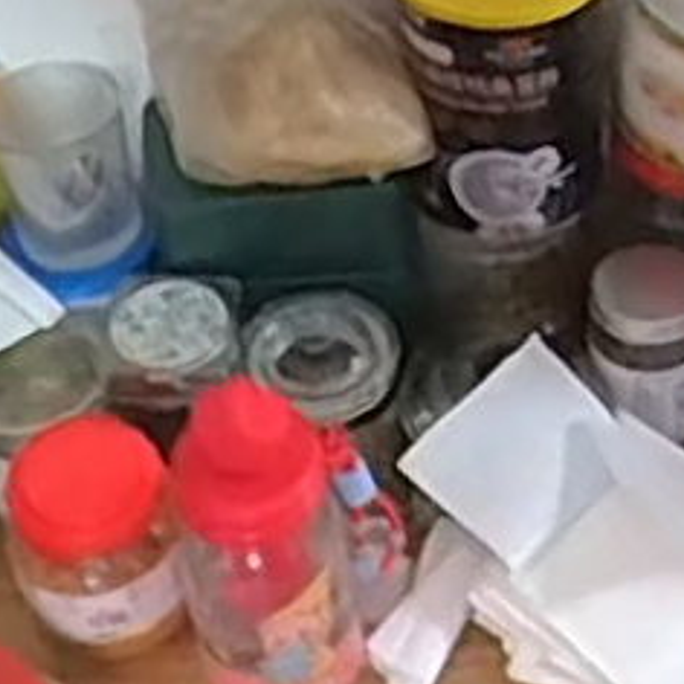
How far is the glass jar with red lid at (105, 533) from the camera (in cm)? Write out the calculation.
Edges: (94, 410), (93, 652)
Actual size ≈ 11.7 cm
Apparent size = √((94 − 93)² + (652 − 410)²) = 242 px
Focal length ≈ 1730 px
Distance from the camera = focal length × actual size ÷ apparent size = 1730 × 11.7 ÷ 242 = 83.6 cm
